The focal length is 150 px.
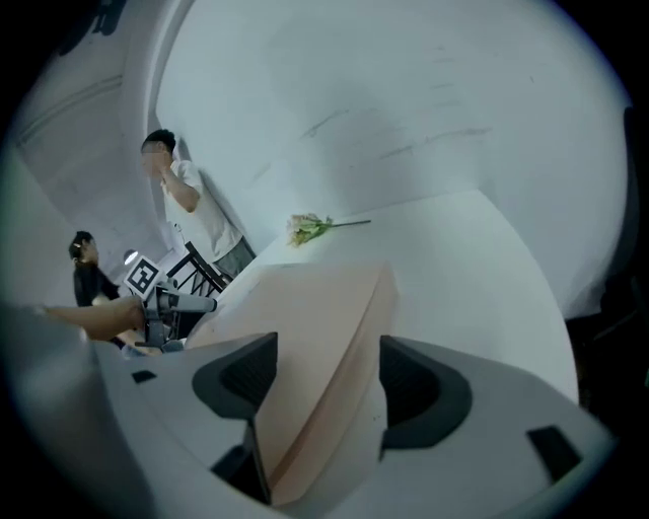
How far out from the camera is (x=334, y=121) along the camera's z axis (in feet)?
1.046

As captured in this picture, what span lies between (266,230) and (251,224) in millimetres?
114

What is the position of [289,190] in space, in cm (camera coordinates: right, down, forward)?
(-14.4, -25.8, 53.5)

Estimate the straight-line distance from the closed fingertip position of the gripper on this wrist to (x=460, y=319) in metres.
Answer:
0.159

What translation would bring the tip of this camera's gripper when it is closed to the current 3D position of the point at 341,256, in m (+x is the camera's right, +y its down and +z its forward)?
(0.037, -0.057, 0.235)

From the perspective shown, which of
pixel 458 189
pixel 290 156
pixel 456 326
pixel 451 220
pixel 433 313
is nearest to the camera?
pixel 456 326

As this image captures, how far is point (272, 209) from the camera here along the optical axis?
650 millimetres

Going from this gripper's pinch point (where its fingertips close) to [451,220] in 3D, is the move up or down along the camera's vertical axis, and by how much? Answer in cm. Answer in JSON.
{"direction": "up", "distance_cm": 12.8}

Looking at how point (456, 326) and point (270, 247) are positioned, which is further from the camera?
point (270, 247)

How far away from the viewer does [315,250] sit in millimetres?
420

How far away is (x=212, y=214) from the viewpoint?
826 mm

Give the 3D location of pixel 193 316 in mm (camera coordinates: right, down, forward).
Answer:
(-235, 101, 206)

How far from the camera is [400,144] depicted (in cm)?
29.4

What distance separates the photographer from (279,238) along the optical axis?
0.704m

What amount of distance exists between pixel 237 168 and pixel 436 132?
740 millimetres

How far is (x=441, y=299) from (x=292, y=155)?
54.1 centimetres

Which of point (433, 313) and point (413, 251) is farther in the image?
point (413, 251)

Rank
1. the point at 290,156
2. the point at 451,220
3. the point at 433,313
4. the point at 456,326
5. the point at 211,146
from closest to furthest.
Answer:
the point at 456,326 → the point at 433,313 → the point at 451,220 → the point at 290,156 → the point at 211,146

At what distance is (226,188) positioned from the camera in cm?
69.2

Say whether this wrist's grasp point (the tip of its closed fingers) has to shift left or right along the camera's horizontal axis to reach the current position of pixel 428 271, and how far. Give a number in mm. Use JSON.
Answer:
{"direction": "right", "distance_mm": 159}

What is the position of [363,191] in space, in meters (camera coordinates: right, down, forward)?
(0.104, -0.198, 0.418)

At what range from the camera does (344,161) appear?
1.262 feet

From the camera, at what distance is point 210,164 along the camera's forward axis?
0.623 meters

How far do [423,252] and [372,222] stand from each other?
18.2cm

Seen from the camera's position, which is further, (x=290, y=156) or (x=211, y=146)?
(x=211, y=146)

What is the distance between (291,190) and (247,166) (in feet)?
0.788

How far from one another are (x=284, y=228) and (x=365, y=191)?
0.426 meters
